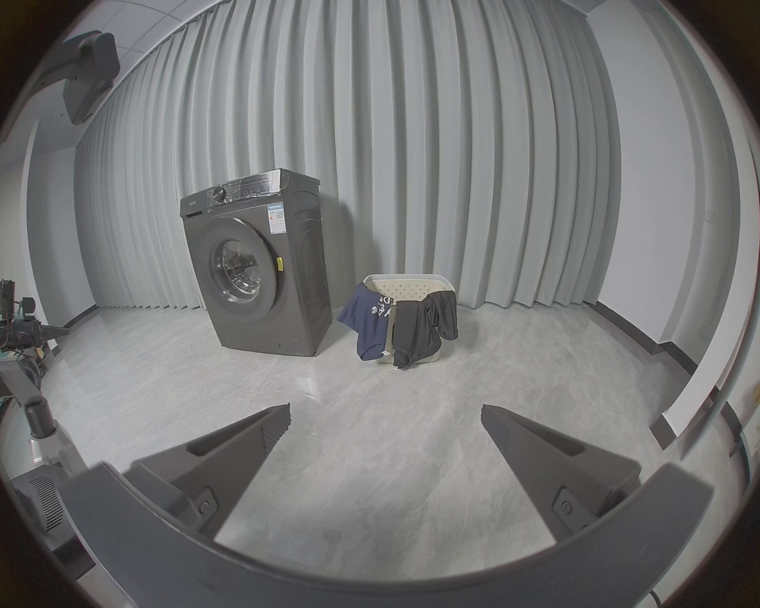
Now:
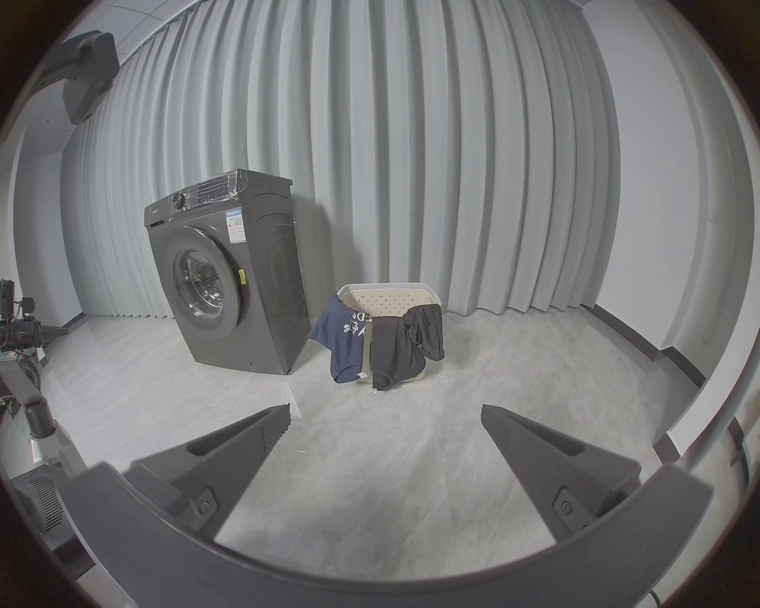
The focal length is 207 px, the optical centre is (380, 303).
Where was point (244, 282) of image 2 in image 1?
[281, 268]
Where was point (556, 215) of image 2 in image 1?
[559, 216]
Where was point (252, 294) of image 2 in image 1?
[287, 281]
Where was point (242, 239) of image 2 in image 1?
[283, 230]
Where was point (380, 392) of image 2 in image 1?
[400, 370]
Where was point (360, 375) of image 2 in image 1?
[384, 353]
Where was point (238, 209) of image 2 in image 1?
[280, 204]
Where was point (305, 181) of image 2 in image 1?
[329, 181]
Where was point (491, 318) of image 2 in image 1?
[498, 311]
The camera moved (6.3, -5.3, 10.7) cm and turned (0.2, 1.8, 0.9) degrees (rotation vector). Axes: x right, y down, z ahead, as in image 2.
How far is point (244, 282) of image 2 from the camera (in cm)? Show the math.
Same point in image 1: (281, 268)
Lens distortion: too large to triangulate
Depth by eye: about 65.3 cm
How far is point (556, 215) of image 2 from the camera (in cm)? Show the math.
Same point in image 1: (559, 216)
Lens distortion: too large to triangulate
Depth by eye: about 101.6 cm
